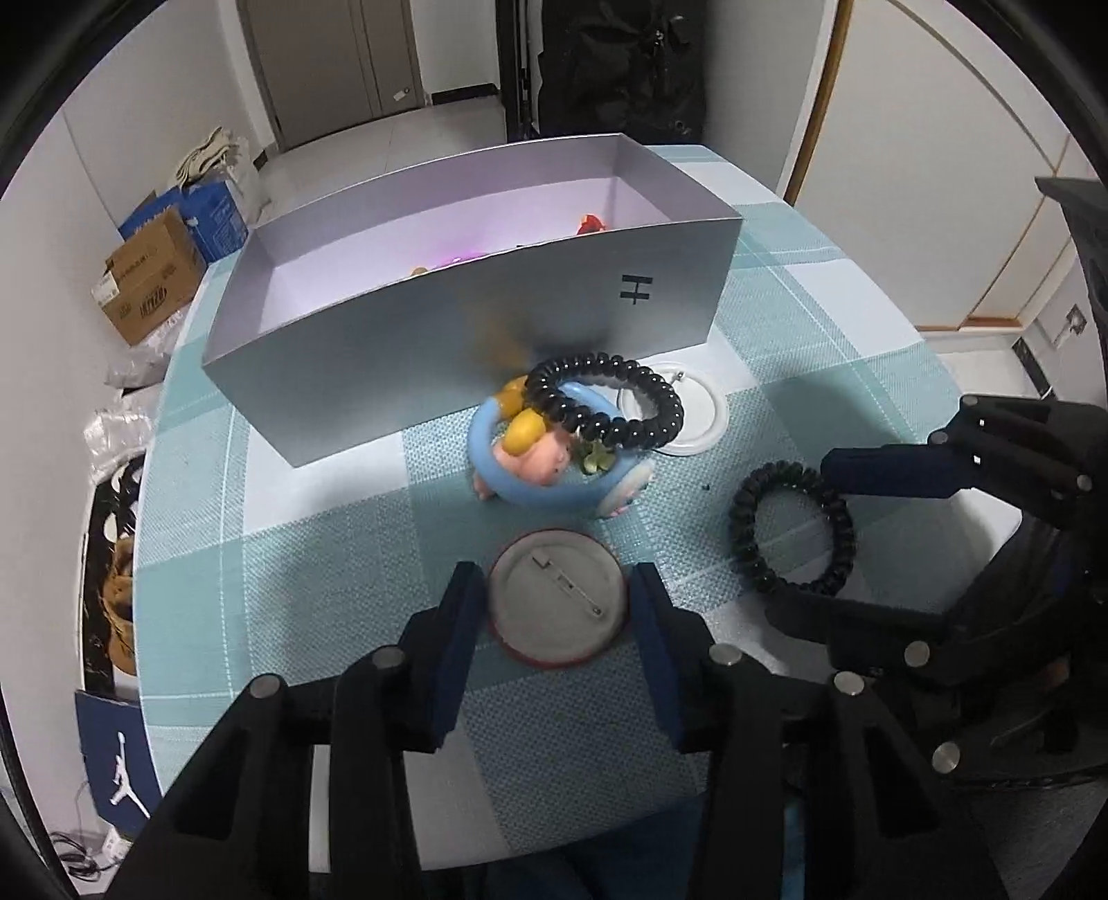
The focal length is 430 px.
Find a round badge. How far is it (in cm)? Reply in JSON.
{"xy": [555, 586], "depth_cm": 12.1}
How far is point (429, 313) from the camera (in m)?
0.113
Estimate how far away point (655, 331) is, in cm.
15.4
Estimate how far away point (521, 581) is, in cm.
12.1
